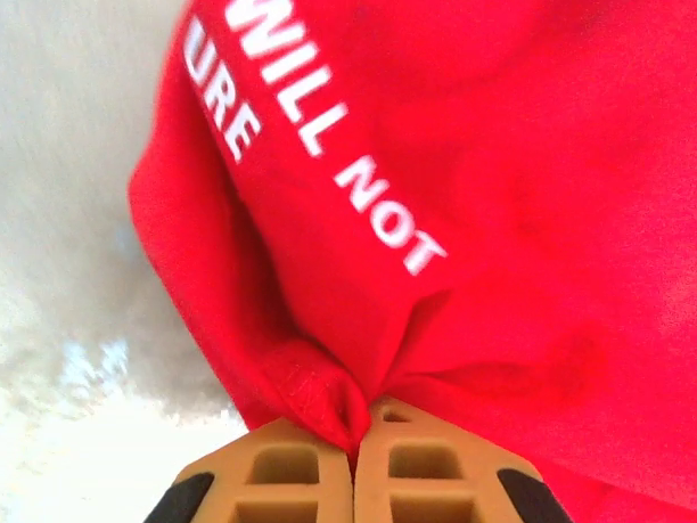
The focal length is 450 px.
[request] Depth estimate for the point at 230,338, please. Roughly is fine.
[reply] 9 cm
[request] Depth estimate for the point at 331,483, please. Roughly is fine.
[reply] 6 cm
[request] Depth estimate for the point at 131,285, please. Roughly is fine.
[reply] 11 cm
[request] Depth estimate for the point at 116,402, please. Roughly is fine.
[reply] 11 cm
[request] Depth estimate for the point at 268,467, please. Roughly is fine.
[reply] 7 cm
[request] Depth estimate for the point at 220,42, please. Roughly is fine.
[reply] 8 cm
